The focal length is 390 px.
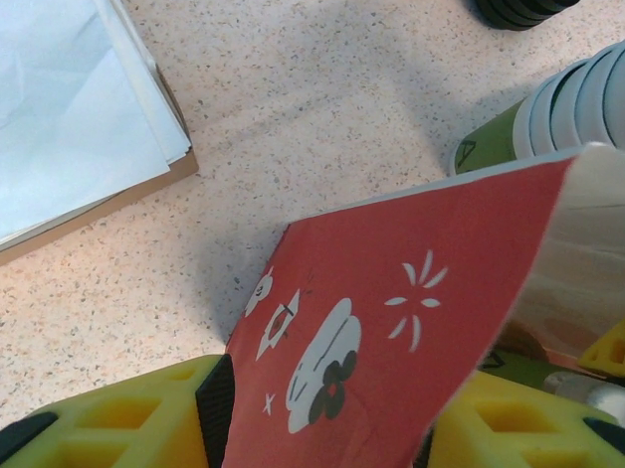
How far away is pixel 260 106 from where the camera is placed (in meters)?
0.31

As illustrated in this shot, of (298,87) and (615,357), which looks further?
(298,87)

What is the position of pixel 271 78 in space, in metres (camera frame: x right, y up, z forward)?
(-0.034, 0.127, 0.313)

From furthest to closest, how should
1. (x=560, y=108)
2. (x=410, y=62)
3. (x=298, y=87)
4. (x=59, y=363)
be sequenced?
(x=410, y=62) > (x=298, y=87) > (x=59, y=363) > (x=560, y=108)

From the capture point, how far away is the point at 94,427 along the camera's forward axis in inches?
2.39

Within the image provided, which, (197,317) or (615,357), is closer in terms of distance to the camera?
(615,357)

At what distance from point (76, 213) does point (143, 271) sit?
7.4 centimetres

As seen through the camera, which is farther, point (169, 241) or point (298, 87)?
point (298, 87)

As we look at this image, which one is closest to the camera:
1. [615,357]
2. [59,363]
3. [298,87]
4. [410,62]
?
[615,357]

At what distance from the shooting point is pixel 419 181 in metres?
0.34

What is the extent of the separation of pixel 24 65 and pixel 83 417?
241 millimetres

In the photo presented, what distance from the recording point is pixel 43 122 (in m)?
0.22

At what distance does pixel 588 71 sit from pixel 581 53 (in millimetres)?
233

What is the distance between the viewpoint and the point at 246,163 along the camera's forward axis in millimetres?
307

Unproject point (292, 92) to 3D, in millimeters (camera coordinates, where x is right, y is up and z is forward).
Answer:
(-17, 116, 317)

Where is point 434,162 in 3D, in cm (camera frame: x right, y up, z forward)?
(10.8, 6.4, 34.3)

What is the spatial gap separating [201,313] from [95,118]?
0.500ft

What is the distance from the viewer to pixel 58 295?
0.899ft

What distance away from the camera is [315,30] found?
0.32m

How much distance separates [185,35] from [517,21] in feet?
0.93

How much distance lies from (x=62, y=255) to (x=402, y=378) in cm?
28.2

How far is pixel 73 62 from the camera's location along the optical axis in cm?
22.6

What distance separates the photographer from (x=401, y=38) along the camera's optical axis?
0.34m
